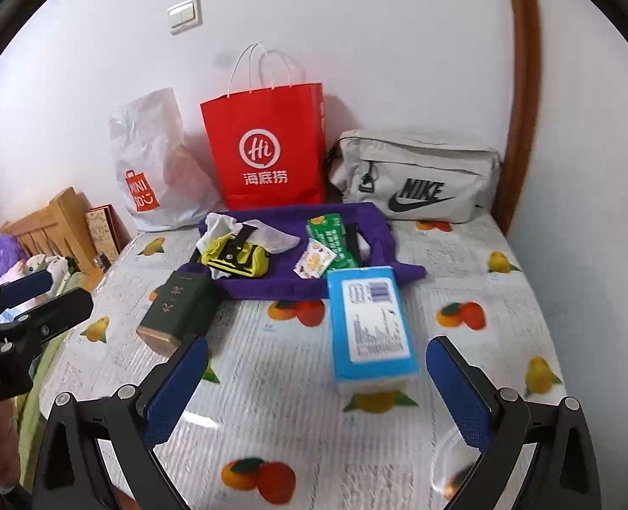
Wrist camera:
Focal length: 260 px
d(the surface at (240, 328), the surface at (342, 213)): 30.1 cm.
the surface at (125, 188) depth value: 49.9 cm.
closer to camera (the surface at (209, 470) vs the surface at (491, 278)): The surface at (209, 470).
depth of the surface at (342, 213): 52.5 cm.
